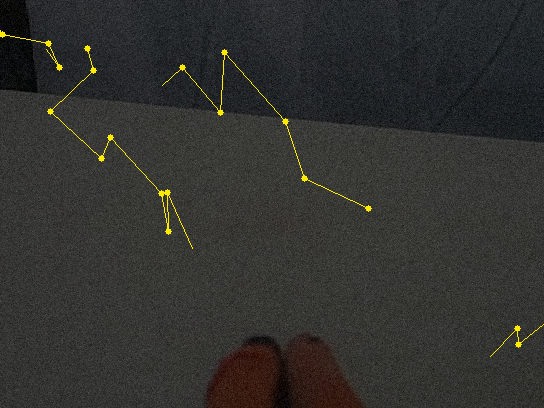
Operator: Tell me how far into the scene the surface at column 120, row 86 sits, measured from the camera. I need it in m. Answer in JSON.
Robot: {"value_m": 0.833}
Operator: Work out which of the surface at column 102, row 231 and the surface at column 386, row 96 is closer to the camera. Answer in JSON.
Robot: {"value": "surface at column 102, row 231"}
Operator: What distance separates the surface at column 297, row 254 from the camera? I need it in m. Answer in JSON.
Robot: {"value_m": 0.493}
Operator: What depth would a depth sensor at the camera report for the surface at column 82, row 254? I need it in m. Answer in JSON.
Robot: {"value_m": 0.479}
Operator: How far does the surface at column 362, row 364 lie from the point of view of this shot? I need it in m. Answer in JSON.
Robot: {"value_m": 0.404}
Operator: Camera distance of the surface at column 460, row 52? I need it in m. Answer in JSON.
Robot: {"value_m": 0.800}
